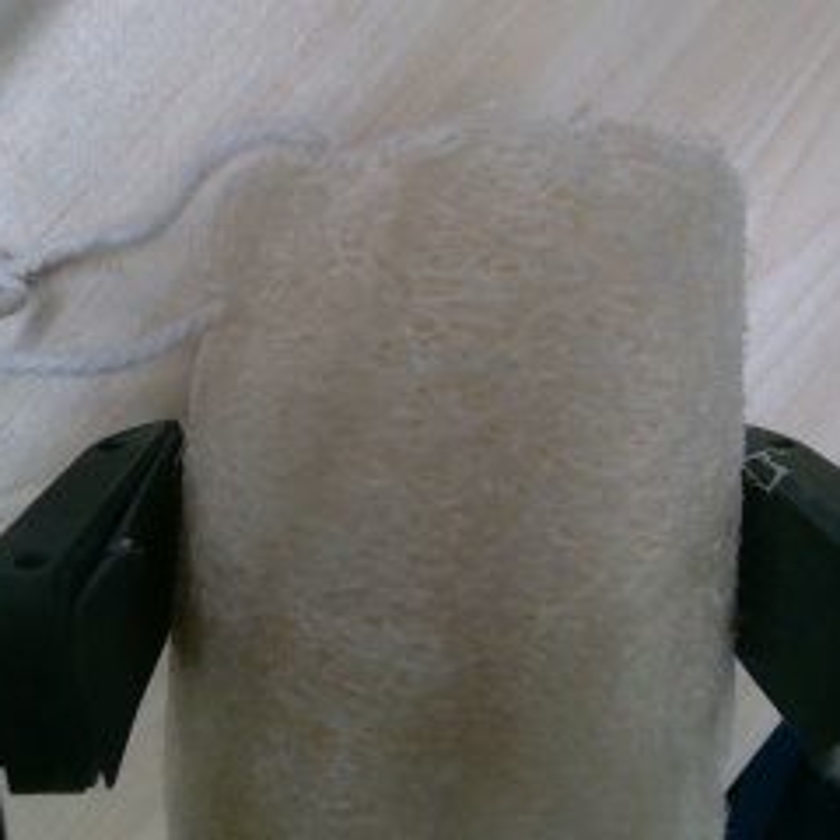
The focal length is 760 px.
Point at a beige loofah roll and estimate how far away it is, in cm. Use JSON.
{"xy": [453, 663], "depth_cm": 7.0}
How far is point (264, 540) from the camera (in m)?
0.07
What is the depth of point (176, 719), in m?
0.08
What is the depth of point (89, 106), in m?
0.10
